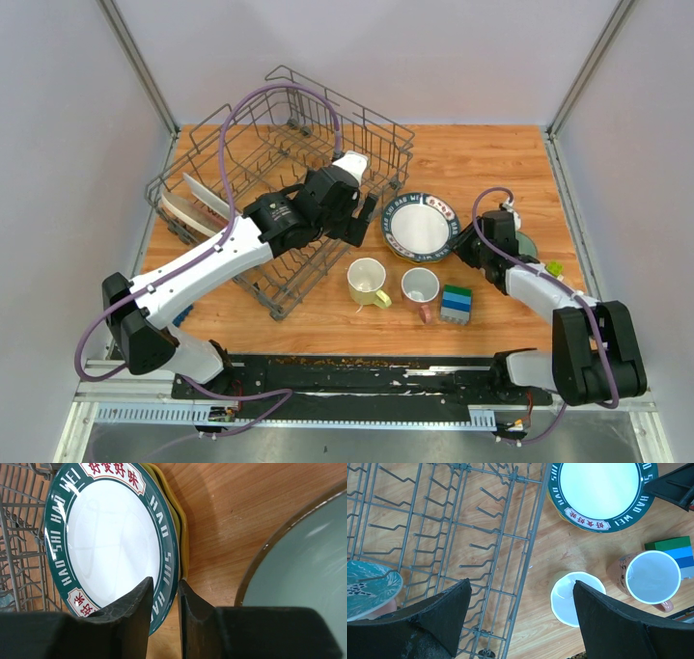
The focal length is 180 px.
[INFO] the teal patterned plate at (369,585) left-right relation to gripper: left
[INFO] fingertip plane to the teal patterned plate at (369,585): 81 millimetres
